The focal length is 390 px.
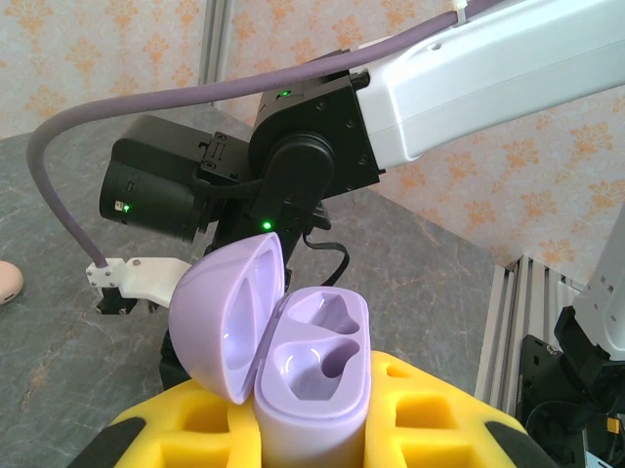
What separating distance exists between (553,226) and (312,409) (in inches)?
28.55

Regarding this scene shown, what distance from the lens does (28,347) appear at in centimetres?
33.5

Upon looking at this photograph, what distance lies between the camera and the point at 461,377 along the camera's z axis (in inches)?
17.51

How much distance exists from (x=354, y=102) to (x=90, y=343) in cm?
32.5

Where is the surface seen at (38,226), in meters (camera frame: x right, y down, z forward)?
(-0.310, -0.009, 0.438)

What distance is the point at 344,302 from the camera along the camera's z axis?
0.09 meters

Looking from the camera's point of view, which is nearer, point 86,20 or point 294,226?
point 294,226

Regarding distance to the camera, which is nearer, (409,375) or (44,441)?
(409,375)

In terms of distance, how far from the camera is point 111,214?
9.11 inches

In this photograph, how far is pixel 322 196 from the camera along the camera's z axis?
0.671 feet

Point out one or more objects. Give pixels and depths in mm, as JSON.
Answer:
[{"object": "lid", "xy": [229, 316], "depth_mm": 69}, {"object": "purple charging case", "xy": [317, 376], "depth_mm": 76}]

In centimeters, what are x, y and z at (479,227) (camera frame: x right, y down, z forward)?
(31.9, -1.3, 71.3)

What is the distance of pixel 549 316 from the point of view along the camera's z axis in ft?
1.90

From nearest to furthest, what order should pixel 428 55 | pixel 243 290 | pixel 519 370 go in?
pixel 243 290 < pixel 428 55 < pixel 519 370

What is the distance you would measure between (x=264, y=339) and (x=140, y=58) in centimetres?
74.5

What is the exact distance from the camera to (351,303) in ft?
0.30

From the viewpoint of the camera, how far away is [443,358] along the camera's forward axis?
1.510ft

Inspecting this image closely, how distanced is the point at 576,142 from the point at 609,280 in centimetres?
36.3
